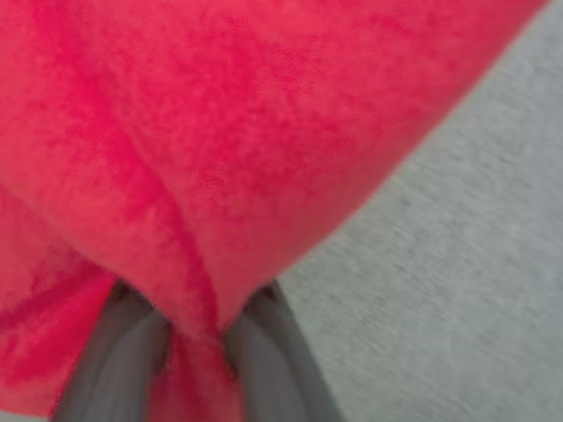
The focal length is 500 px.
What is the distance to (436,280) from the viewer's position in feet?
0.570

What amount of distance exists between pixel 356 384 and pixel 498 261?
2.49 inches

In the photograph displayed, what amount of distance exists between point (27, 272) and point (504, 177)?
15.7 cm

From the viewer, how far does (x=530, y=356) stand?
0.180 m

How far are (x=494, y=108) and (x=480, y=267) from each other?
0.056 metres

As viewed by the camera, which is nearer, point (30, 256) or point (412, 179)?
point (30, 256)

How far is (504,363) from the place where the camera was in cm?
17.8

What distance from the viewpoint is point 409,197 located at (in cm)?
17.4

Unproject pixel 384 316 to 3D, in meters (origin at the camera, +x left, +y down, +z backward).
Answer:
(-0.032, 0.033, -0.168)

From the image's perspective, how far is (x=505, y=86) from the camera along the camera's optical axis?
0.189 metres

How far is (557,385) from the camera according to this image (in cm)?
18.2

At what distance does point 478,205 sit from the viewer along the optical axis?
18.1 centimetres

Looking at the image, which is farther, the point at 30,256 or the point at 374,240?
the point at 374,240

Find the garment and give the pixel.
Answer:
(110, 70)

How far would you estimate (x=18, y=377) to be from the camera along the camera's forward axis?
115mm

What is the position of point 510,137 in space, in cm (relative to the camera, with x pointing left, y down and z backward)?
(-7.8, -2.6, -18.7)

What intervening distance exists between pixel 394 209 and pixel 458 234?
0.93 inches

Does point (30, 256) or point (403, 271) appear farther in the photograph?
point (403, 271)
